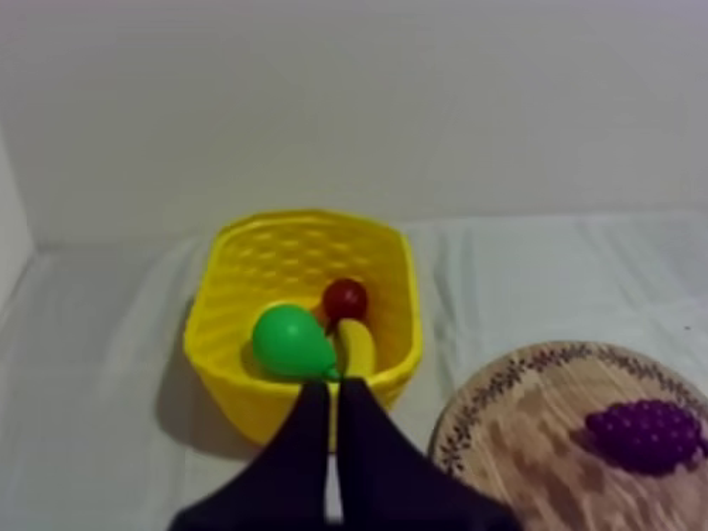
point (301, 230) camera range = 589 mm
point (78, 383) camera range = 527 mm
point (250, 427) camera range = 438 mm
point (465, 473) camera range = 435 mm
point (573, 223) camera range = 757 mm
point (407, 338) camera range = 454 mm
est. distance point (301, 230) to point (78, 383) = 298 mm
